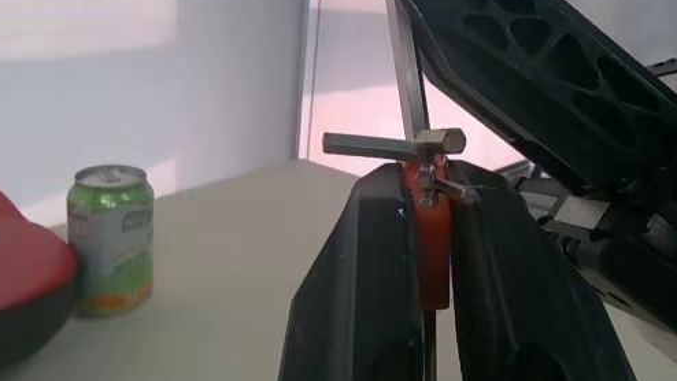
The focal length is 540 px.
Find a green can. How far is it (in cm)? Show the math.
Position in the image: (108, 196)
Opposite edges: (110, 165), (110, 314)
Size in the image = 314 − 165 = 149 px
Actual size ≈ 12.5 cm
Depth = focal length × actual size ÷ size in the image = 540 × 12.5 ÷ 149 = 45.3 cm
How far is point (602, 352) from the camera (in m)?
0.060
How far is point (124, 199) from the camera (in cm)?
43.4
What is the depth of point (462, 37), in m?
0.095
